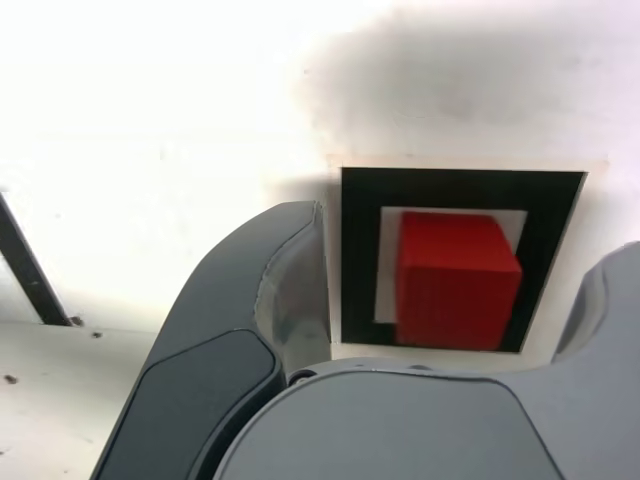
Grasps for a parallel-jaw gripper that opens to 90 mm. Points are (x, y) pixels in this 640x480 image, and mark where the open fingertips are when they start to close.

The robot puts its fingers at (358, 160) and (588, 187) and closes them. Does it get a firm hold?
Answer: No

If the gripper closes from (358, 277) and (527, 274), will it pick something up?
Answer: Yes

